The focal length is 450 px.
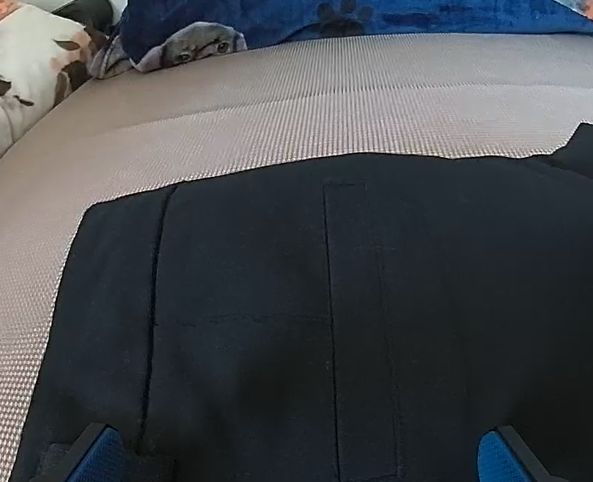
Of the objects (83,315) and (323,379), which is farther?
(83,315)

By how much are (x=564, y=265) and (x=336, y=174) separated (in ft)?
0.337

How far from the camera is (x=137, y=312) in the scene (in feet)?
0.527

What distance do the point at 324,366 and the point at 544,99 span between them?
30.7 cm

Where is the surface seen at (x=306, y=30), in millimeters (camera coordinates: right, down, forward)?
(12, -249, 491)

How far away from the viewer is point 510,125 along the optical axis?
286mm

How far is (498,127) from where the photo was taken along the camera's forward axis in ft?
0.938

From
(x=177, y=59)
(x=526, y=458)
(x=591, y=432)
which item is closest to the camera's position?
(x=526, y=458)

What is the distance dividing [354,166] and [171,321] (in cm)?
10.2

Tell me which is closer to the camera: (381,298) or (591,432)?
(591,432)

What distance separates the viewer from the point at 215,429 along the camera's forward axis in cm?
13.3

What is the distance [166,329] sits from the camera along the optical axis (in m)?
0.156

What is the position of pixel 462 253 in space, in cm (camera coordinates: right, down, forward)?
(6.3, 0.4, 16.4)

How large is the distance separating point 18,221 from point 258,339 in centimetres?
26.3

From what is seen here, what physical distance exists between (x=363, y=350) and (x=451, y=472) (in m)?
0.050

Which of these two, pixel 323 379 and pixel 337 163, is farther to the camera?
pixel 337 163

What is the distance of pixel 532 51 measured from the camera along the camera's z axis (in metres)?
0.411

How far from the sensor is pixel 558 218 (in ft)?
0.558

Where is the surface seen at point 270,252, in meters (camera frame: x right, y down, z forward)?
(-0.010, 0.004, 0.171)

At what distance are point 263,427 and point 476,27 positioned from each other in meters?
0.503

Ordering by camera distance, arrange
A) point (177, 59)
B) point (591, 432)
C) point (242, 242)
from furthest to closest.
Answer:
point (177, 59)
point (242, 242)
point (591, 432)

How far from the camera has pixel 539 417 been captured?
0.120m

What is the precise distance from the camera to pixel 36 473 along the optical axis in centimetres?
11.7
